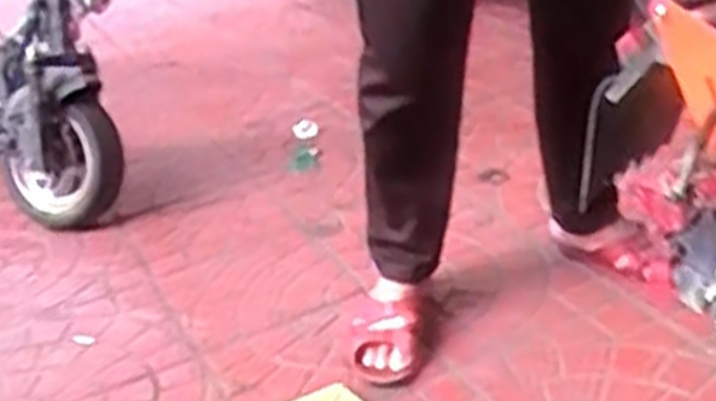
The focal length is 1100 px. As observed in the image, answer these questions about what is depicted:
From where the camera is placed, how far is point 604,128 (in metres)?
0.799

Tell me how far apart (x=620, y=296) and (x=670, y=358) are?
132mm

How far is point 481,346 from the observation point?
1.347 m

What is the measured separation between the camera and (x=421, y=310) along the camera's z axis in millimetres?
1406

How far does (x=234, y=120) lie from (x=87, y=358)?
111.8 cm

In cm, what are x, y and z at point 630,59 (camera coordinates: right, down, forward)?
(18.2, -9.4, 73.2)

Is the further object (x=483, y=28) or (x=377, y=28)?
(x=483, y=28)

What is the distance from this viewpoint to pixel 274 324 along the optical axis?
1530 millimetres

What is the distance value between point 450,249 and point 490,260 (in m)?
0.059

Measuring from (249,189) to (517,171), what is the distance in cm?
46.3

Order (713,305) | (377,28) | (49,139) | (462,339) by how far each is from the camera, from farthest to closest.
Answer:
(49,139), (462,339), (377,28), (713,305)

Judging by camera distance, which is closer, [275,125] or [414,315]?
[414,315]

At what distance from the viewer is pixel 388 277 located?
4.669ft

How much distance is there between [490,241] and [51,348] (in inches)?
25.82

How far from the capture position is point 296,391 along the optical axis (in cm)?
135.6

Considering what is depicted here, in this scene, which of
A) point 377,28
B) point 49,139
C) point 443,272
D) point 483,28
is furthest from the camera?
point 483,28

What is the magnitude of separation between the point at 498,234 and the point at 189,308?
0.472 meters

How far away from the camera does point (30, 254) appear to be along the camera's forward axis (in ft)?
5.752

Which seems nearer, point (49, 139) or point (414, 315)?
point (414, 315)

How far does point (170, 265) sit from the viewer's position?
172.0cm

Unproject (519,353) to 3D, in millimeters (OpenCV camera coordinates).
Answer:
(195, 184, 1325)

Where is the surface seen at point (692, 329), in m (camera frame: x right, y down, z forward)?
(0.391, 0.150, 1.284)

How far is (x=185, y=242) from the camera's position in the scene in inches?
69.66
